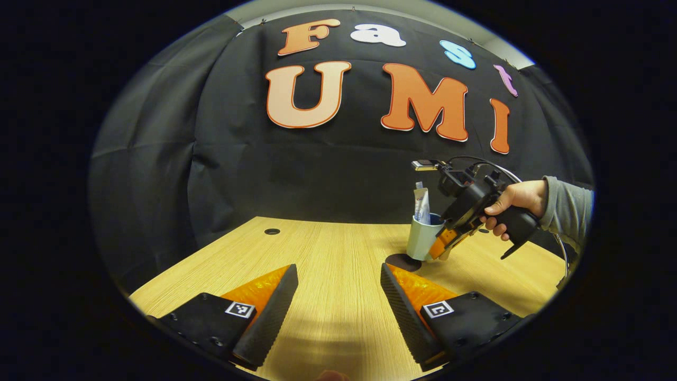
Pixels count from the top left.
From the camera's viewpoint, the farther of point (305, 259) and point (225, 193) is point (225, 193).
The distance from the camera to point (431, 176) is 569 millimetres.
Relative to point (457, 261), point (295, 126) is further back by 149 millimetres.
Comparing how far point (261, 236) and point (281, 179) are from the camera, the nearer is point (261, 236).
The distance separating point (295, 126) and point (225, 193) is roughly 421 millimetres.
